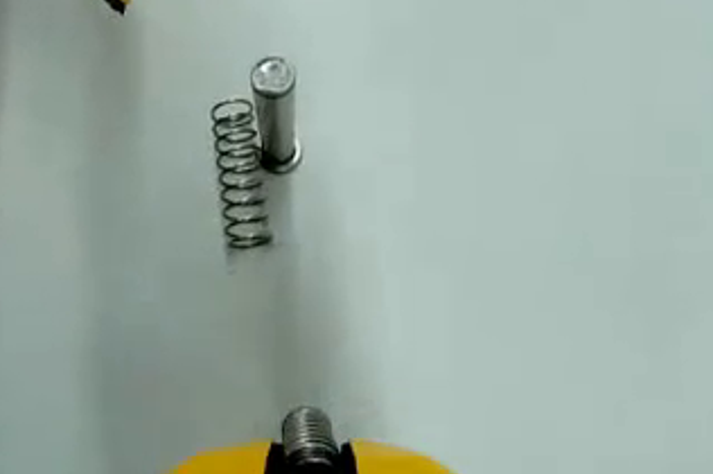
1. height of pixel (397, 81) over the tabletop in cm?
Approximately 0.0 cm
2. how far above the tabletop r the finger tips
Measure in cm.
Approximately 2.9 cm
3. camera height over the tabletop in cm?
Approximately 16.5 cm
